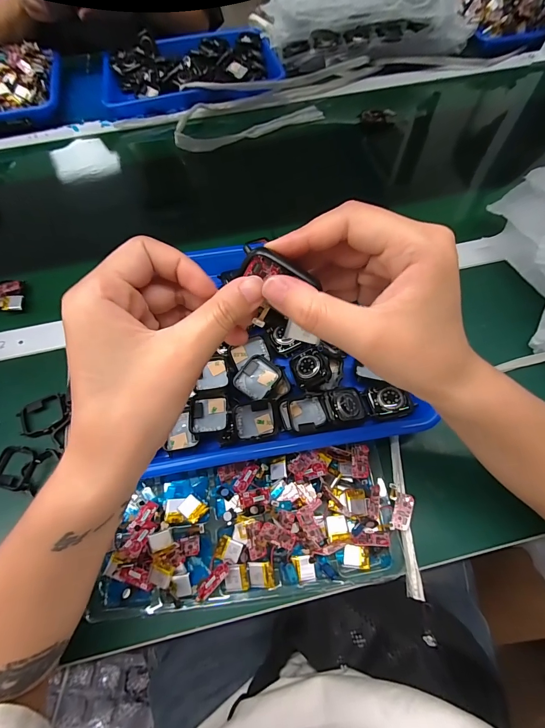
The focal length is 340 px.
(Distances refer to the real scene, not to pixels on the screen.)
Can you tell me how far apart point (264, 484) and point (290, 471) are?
27mm

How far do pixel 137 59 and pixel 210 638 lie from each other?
972 mm

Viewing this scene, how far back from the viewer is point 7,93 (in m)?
0.591

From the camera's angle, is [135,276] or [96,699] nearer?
[135,276]

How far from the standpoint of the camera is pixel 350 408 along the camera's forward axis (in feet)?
1.029

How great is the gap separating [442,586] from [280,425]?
0.331 m

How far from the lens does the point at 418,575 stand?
27.6cm

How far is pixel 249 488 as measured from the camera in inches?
12.07

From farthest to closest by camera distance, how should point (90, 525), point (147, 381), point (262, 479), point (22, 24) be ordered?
point (22, 24) → point (262, 479) → point (90, 525) → point (147, 381)

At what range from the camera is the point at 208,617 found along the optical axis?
0.905 ft

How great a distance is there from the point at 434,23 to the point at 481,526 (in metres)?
0.803

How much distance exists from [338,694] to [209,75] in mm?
873

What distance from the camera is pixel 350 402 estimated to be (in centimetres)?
31.6

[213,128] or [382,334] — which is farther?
[213,128]

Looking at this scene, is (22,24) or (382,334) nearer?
(382,334)

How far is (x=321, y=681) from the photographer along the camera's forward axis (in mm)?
305

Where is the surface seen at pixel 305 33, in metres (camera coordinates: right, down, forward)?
(0.060, -0.595, 0.617)

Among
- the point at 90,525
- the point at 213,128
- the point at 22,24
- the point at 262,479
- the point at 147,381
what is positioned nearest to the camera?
the point at 147,381

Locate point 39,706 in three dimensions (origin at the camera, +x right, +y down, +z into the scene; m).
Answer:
(-0.149, 0.219, 0.218)

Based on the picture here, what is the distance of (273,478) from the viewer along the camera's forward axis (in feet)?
1.019

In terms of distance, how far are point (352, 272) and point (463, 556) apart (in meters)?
0.266

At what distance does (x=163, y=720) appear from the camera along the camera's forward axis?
1.284 ft

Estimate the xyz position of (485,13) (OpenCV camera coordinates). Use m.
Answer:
(0.402, -0.660, 0.644)
